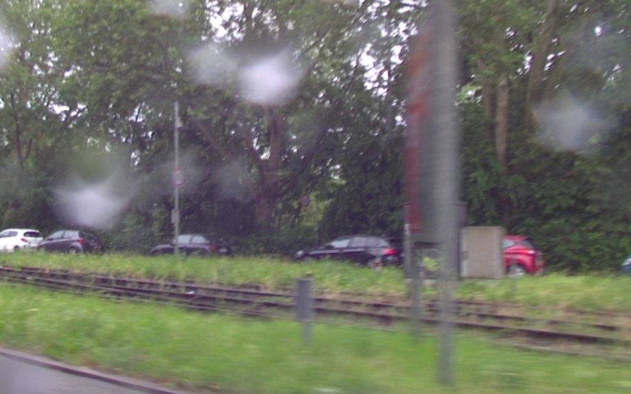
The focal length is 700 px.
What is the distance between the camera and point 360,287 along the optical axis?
55.1ft

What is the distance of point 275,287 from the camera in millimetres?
16853

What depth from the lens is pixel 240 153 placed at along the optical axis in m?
34.2

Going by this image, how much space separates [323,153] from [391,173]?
335 centimetres

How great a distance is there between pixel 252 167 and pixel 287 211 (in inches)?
272

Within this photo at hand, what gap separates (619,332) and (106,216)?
111 feet

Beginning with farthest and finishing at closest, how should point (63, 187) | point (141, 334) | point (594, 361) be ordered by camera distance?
point (63, 187) > point (594, 361) > point (141, 334)

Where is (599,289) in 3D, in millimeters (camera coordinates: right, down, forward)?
(5294, 1712, 14106)

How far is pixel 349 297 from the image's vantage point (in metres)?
15.9

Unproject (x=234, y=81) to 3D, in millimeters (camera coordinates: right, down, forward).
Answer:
(-2975, -4063, 25251)

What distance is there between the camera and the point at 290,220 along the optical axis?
133ft

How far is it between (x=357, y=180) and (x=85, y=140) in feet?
67.6

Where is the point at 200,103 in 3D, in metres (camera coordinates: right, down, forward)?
(-4.52, -3.56, 26.88)

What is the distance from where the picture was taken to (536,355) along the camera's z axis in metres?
11.0

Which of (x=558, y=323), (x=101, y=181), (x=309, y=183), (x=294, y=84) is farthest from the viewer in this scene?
(x=101, y=181)

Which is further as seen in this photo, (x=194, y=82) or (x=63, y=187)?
(x=63, y=187)

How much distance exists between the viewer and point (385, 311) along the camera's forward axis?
15081mm

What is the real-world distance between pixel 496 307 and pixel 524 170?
1475cm

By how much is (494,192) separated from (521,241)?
2592mm

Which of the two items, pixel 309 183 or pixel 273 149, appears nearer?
pixel 309 183

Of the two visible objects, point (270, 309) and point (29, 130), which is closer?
point (270, 309)

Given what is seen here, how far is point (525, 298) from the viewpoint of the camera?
14.6 metres

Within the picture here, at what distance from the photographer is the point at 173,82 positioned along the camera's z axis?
2641 centimetres
